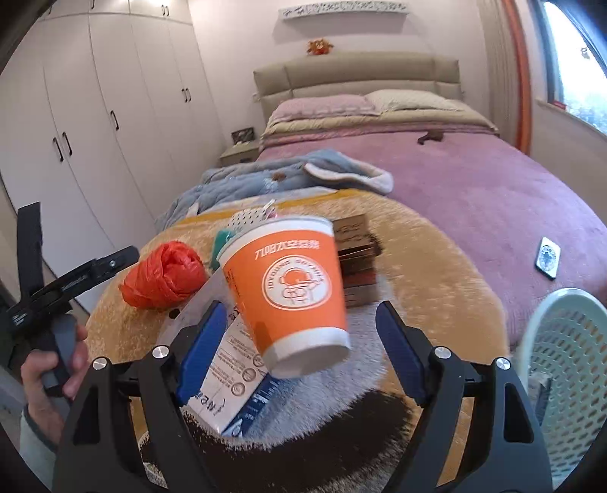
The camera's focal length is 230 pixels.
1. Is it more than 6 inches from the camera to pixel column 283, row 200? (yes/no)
yes
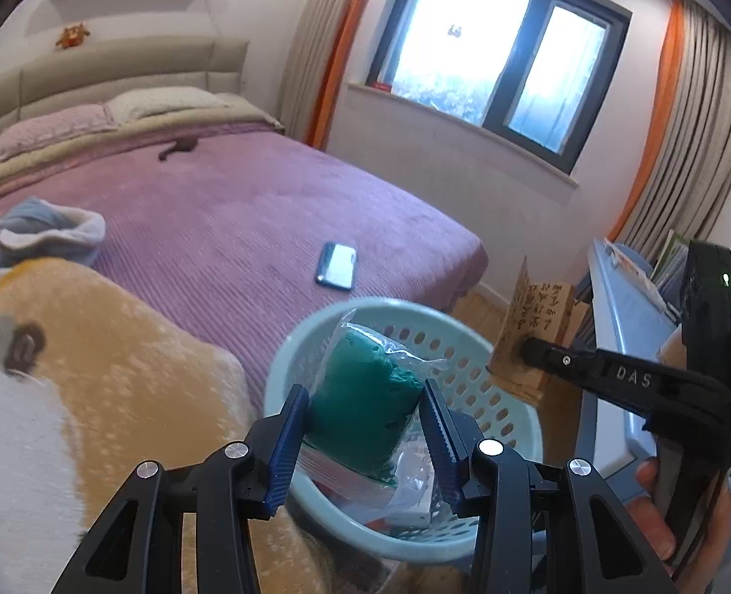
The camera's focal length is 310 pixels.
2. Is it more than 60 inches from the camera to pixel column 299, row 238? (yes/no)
no
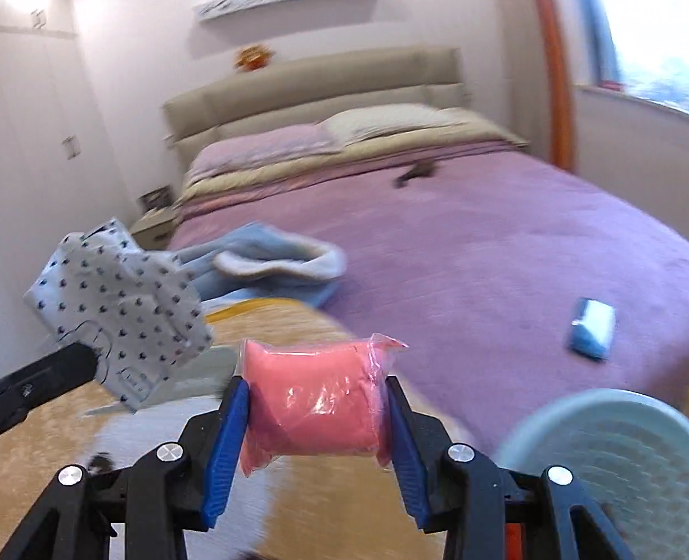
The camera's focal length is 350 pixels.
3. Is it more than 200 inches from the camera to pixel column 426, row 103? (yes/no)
no
